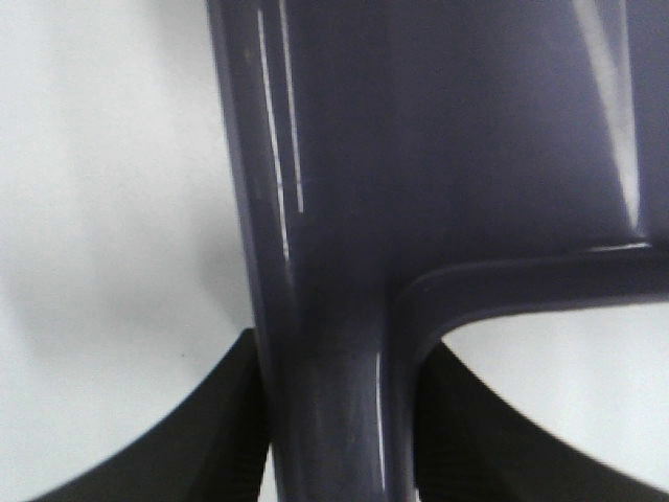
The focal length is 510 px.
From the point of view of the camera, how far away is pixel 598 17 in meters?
0.116

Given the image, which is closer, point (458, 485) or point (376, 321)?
point (458, 485)

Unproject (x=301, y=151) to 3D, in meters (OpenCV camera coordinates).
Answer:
(-0.007, -0.018, 0.123)

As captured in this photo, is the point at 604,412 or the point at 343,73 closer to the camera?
the point at 343,73

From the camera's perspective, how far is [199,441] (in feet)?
0.242

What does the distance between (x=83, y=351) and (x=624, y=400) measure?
163 mm

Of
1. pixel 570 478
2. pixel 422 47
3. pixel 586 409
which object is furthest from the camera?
pixel 586 409

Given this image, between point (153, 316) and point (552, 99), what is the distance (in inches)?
4.73

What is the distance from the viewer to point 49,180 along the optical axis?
5.24 inches

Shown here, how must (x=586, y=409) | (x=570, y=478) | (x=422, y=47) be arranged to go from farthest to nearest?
(x=586, y=409), (x=422, y=47), (x=570, y=478)

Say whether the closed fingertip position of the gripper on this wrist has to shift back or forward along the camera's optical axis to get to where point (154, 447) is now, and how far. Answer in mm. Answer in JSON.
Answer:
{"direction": "back", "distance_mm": 48}

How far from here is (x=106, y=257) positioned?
0.462 feet

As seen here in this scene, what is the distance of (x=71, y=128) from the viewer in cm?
12.9

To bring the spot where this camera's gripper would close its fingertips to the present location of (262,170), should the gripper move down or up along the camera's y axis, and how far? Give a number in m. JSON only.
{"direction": "up", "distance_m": 0.046}

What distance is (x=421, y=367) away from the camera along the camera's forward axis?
0.098 metres

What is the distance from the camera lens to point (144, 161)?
0.133m

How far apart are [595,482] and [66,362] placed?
0.142 m

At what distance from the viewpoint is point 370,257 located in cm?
13.2

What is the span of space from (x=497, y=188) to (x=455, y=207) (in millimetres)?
11

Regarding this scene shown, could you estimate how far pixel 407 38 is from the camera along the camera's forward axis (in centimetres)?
11.6

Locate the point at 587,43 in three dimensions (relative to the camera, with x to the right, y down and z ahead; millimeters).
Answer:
(58, -42, 118)

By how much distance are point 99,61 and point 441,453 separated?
11.5 centimetres

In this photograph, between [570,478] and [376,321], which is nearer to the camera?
[570,478]

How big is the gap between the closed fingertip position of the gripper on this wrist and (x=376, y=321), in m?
0.021

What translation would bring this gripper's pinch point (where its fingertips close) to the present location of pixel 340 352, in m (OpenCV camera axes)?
(0.002, 0.001, 0.017)

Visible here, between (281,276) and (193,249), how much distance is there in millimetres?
27

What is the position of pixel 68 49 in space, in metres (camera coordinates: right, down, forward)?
(-0.064, -0.043, 0.125)
